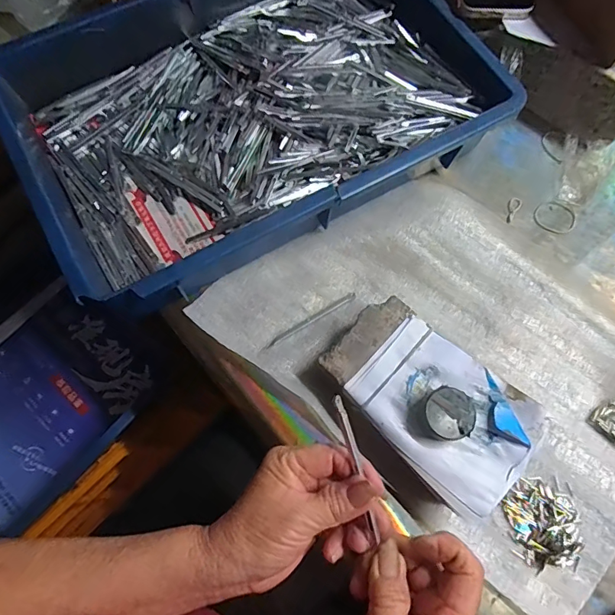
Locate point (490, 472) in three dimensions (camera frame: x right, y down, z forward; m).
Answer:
(0.138, 0.124, 0.338)

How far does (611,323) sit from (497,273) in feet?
0.36

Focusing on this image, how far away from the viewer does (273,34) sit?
1.526 ft

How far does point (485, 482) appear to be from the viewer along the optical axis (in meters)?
0.34

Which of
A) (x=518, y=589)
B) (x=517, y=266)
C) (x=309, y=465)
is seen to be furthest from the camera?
(x=517, y=266)

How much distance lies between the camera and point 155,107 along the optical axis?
45.2 centimetres

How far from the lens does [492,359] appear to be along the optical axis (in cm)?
40.2

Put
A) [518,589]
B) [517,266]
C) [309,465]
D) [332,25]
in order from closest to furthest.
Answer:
1. [309,465]
2. [518,589]
3. [517,266]
4. [332,25]

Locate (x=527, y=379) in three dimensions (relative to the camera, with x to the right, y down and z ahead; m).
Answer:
(0.194, 0.064, 0.397)

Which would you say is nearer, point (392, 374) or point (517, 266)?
point (392, 374)

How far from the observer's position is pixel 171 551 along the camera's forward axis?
0.27m

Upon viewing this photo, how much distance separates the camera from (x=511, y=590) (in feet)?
1.14

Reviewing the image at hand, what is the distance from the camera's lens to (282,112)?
43.7 cm

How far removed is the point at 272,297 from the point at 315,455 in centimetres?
17.1

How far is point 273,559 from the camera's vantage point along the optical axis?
0.847 feet

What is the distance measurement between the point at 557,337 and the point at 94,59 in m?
0.52

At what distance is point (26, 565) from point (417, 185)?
17.06 inches

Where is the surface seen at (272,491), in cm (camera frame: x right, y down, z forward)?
(-2.1, 11.1, 27.2)

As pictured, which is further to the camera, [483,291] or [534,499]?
[483,291]

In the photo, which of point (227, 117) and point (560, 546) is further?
point (227, 117)

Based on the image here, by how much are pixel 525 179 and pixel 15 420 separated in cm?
70.6

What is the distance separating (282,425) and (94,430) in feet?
1.21

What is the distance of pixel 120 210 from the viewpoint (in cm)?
42.6
